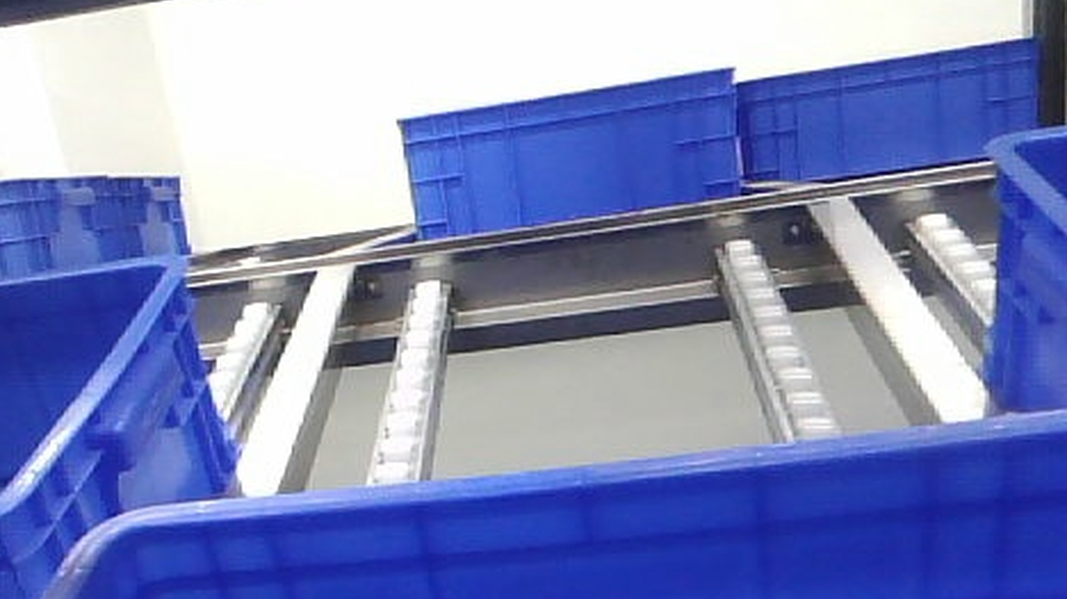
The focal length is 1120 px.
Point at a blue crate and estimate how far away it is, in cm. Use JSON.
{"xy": [637, 146], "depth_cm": 146.3}
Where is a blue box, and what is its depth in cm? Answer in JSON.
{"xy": [910, 112], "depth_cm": 176.7}
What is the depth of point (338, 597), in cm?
49.3
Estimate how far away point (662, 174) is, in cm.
146.6
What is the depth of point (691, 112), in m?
1.451
